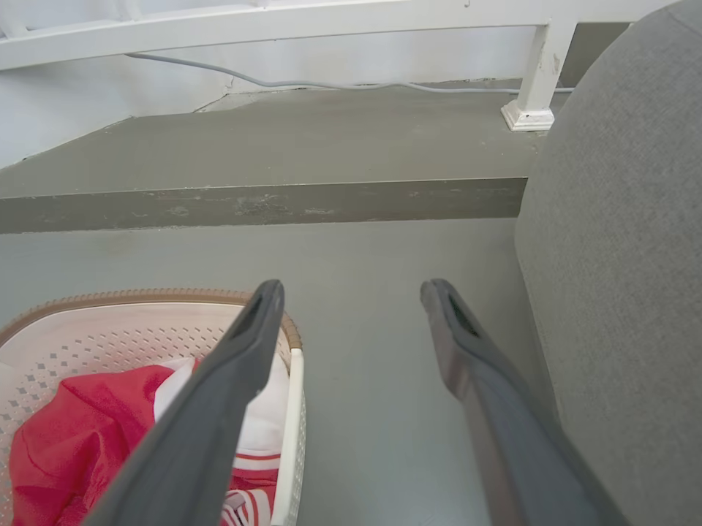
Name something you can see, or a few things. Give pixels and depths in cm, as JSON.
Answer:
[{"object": "grey upholstered seat", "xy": [678, 277], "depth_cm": 16.1}]

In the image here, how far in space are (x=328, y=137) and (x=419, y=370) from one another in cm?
40.3

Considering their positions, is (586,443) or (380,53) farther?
(380,53)

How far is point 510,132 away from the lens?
570 mm

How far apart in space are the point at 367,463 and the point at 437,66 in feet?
2.360

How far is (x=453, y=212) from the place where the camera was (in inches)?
21.17

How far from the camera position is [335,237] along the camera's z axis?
0.540m

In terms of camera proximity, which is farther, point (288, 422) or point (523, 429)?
point (288, 422)

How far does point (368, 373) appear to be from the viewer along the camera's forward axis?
1.302ft

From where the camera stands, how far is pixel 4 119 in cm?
57.3

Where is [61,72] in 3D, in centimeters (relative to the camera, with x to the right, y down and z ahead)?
(-50.8, -33.6, 59.2)

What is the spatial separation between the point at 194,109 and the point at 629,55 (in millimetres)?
805

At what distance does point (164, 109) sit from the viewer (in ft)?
2.459

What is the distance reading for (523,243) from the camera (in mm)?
344

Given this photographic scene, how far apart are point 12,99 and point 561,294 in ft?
2.781

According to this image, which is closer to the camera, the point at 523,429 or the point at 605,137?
the point at 523,429

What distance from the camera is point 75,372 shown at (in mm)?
337

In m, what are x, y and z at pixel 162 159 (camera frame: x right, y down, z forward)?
(-0.317, -0.175, 0.590)
